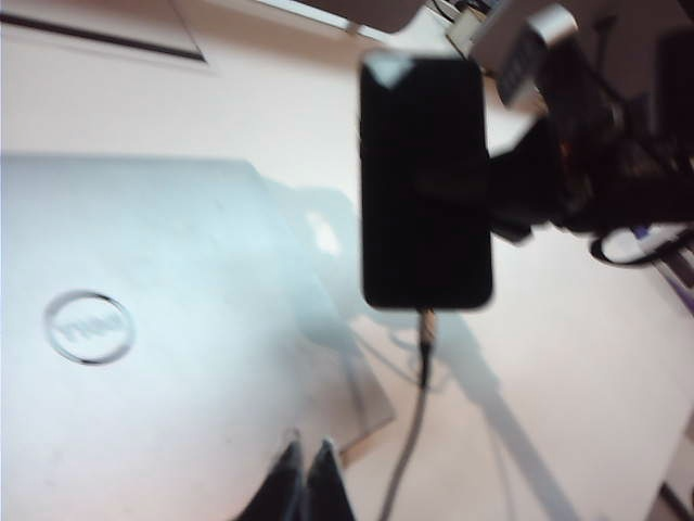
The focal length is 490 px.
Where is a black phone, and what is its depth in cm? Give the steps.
Location: (425, 239)
Endpoints: (423, 58), (427, 307)
Apparent span = √((427 - 423)² + (307 - 58)²) = 249 px
Physical span ≈ 16.0 cm
Distance from the camera = focal length × physical span / apparent span = 490 × 16.0 / 249 = 31.5 cm
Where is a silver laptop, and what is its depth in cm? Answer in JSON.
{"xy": [175, 335], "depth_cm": 27.7}
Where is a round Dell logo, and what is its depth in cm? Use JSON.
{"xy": [90, 330], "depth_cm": 25.2}
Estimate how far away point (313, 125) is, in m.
0.54
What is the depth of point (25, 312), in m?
0.24
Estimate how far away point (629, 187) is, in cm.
28.1
